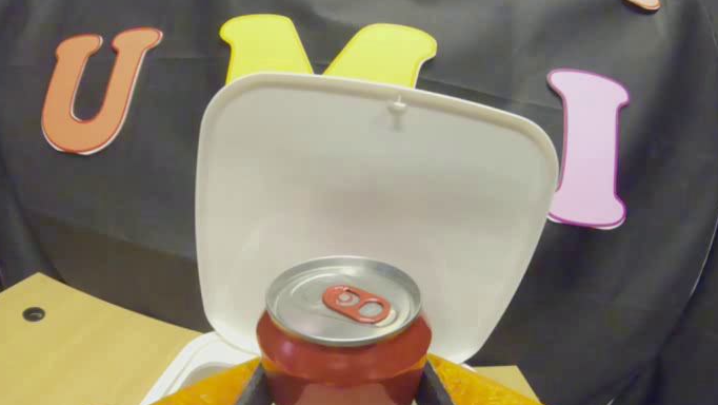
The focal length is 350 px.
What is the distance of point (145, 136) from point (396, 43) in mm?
458

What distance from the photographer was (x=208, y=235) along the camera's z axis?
175 mm

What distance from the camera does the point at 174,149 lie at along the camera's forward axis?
0.503 meters

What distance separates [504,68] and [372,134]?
17.04 inches

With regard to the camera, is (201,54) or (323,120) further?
(201,54)

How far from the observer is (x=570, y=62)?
443 mm

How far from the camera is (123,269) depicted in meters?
0.528

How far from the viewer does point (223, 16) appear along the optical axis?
1.528ft

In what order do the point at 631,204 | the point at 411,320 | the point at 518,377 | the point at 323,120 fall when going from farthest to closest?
the point at 518,377 > the point at 631,204 > the point at 323,120 > the point at 411,320

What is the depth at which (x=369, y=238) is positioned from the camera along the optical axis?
0.177 m

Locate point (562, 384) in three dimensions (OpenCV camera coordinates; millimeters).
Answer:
(483, 474, 561)

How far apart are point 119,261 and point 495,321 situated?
25.59 inches

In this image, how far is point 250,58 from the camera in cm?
47.5

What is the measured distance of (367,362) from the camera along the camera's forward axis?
0.308 ft

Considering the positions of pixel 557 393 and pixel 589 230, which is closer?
pixel 589 230

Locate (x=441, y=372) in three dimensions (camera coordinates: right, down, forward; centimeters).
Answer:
(3.4, 7.8, 11.7)

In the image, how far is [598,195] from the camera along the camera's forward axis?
1.495 ft

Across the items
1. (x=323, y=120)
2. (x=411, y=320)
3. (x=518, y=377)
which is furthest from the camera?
(x=518, y=377)

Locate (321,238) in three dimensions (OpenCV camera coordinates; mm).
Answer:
(-20, 22, 177)

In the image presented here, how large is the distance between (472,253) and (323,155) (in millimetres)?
99

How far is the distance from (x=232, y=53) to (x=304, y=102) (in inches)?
17.01

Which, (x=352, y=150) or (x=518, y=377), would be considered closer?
(x=352, y=150)

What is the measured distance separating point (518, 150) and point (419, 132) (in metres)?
0.053
